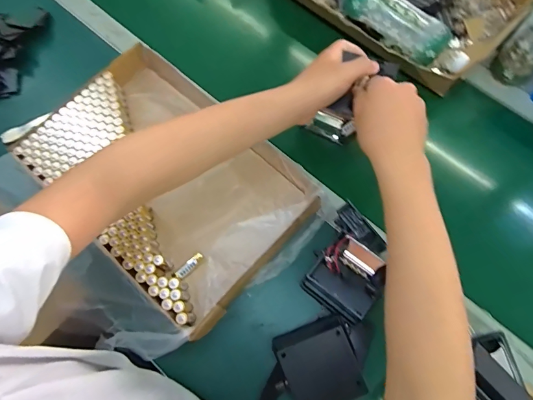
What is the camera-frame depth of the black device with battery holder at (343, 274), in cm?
48.7
